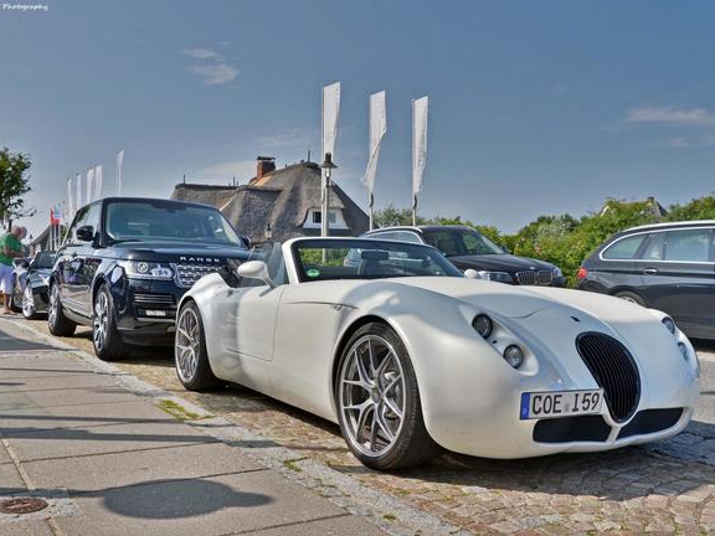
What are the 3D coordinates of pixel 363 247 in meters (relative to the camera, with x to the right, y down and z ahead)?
(0.04, -0.14, 5.27)

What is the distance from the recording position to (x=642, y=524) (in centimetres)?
313

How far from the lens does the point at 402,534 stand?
294 cm

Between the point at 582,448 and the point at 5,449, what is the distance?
290cm

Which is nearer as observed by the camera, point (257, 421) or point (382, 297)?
point (382, 297)

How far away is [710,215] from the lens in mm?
27273

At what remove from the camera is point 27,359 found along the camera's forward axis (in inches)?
297

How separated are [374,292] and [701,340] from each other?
8033mm

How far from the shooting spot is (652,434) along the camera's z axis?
12.5 ft

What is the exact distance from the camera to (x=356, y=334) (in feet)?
13.1

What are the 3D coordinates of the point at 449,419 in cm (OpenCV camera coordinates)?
(41, 68, 346)

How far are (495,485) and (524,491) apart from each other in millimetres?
150

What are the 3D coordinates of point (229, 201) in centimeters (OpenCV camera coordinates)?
(-941, -487, 5700)

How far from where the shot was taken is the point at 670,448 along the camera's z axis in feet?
14.5

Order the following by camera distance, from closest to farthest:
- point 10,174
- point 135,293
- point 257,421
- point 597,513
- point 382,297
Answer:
point 597,513 → point 382,297 → point 257,421 → point 135,293 → point 10,174

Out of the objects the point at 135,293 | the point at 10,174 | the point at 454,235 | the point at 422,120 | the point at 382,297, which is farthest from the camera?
the point at 10,174

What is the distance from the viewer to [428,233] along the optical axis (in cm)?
1282

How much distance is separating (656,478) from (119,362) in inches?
214

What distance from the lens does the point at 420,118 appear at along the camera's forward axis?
2114 cm

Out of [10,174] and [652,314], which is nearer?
[652,314]

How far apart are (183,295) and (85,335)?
166 inches

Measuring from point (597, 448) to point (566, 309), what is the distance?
751 mm

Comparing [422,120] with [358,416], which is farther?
[422,120]
